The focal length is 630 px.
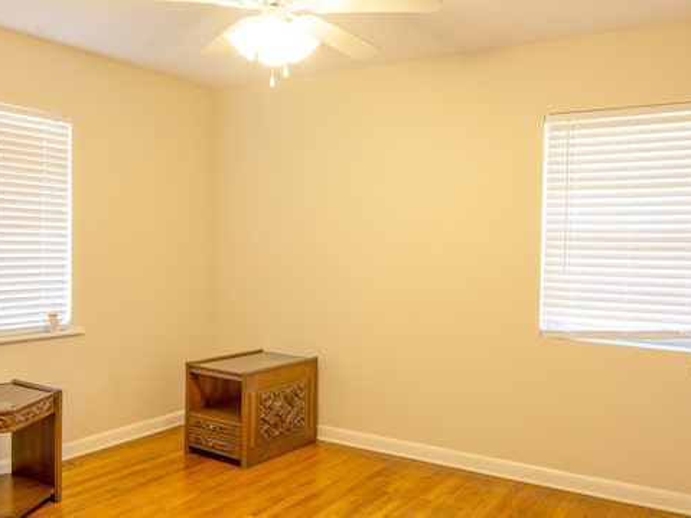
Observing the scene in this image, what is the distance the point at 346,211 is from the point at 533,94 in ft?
4.73

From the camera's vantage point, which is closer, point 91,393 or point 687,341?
point 687,341

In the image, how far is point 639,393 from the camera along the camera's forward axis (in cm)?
334

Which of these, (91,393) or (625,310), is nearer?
(625,310)

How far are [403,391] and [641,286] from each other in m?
1.61

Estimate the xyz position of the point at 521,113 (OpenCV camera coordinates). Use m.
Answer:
(1.03, -0.86, 3.68)

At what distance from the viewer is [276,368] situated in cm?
409

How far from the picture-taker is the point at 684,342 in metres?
3.26

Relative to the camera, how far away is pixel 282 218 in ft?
15.3

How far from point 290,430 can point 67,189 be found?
2094mm

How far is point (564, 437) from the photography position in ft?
11.7

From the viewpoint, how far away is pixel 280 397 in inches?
161

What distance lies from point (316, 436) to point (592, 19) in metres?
3.13

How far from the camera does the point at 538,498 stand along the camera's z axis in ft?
11.2

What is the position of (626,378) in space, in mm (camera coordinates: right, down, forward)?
(1526, 650, 3380)

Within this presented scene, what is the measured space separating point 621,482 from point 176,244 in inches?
131

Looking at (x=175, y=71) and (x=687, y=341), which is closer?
(x=687, y=341)

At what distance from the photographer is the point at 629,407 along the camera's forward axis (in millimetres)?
3372

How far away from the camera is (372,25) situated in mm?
3363

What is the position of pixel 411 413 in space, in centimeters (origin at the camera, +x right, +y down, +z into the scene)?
(43, 100, 409)

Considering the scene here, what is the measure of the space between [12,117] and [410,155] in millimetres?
2381
